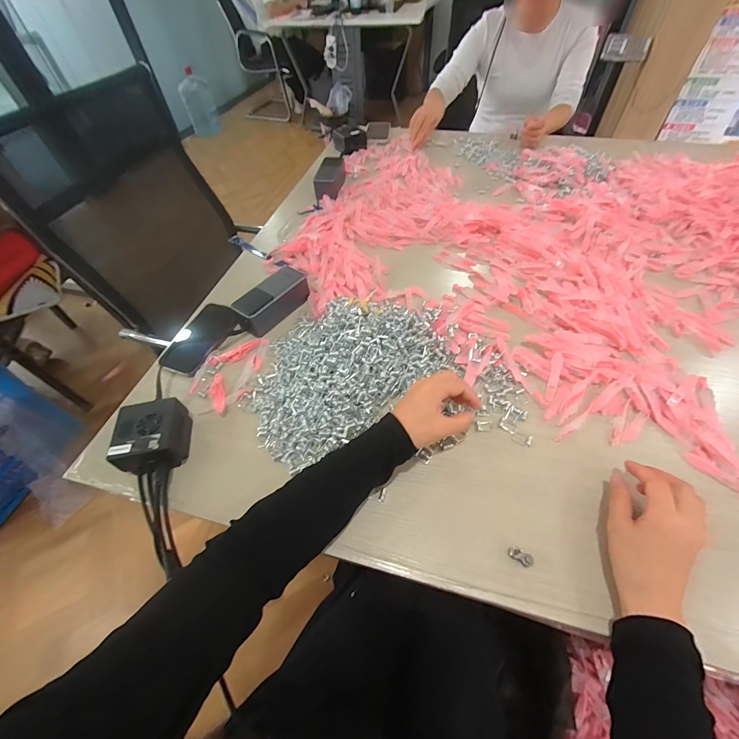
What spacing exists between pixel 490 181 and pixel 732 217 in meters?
0.459

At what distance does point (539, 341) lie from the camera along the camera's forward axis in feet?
1.678

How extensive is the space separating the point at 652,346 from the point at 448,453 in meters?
0.360

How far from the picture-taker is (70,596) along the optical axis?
1.007 m

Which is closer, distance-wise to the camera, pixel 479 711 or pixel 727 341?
pixel 479 711

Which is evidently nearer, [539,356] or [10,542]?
[539,356]

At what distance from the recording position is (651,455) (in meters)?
0.417

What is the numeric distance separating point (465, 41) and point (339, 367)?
3.629 ft

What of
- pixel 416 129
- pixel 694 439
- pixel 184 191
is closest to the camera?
pixel 694 439

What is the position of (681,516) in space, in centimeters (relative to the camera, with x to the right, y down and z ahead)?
(28.9, 13.6, 31.9)

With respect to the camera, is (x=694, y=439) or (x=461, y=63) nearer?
(x=694, y=439)

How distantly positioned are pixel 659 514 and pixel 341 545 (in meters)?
0.312

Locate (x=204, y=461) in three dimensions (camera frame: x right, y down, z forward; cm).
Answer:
(-21.4, 11.9, 44.7)

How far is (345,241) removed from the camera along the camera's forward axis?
678mm

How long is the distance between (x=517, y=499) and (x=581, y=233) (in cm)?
54.6

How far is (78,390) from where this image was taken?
1.461 metres

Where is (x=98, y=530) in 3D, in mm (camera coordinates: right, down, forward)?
(-827, 490, 1051)

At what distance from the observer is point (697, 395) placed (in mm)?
456

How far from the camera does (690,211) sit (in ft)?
2.214

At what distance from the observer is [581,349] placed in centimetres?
49.1

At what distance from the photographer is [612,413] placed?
1.466ft

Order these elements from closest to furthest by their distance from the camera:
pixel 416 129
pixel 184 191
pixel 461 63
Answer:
pixel 416 129 → pixel 461 63 → pixel 184 191

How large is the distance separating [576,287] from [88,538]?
1.448 metres
